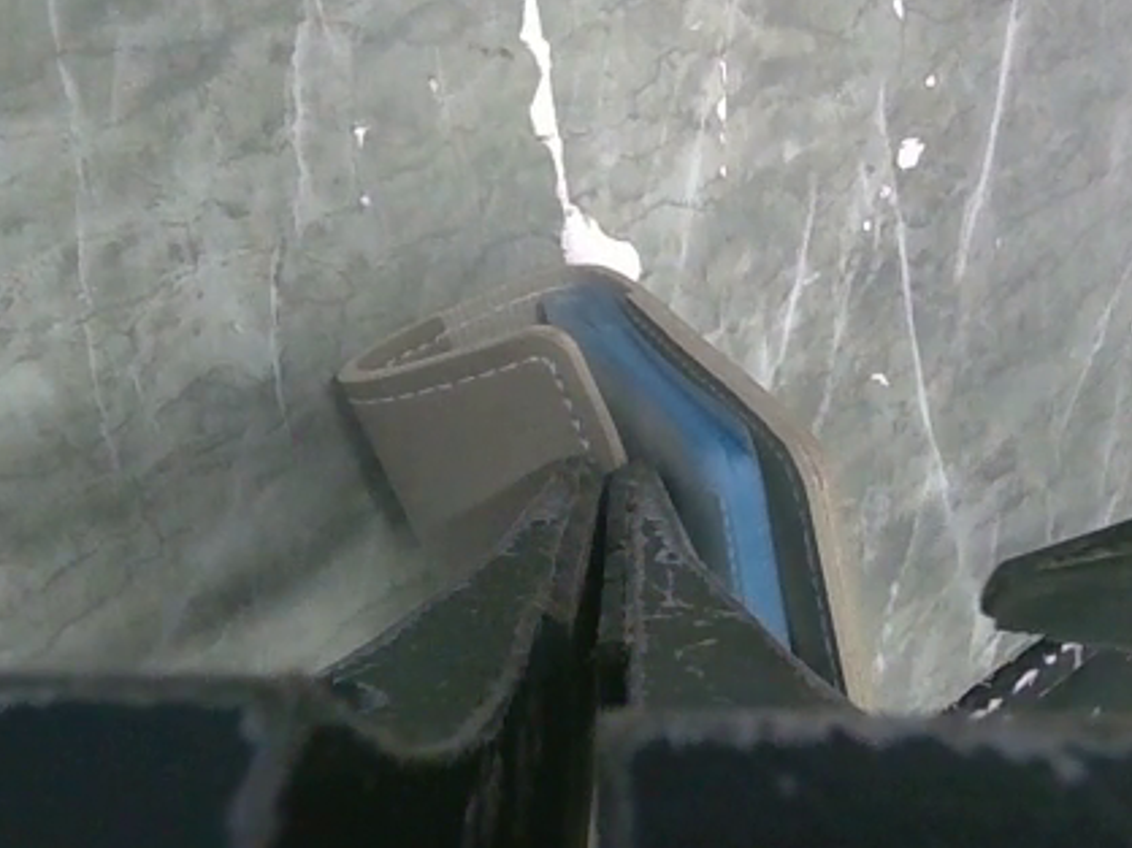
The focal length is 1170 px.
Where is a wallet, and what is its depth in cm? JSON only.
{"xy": [553, 375], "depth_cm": 14.9}
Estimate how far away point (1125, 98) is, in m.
0.285
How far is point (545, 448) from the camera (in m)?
0.154
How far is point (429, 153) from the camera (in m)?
0.172
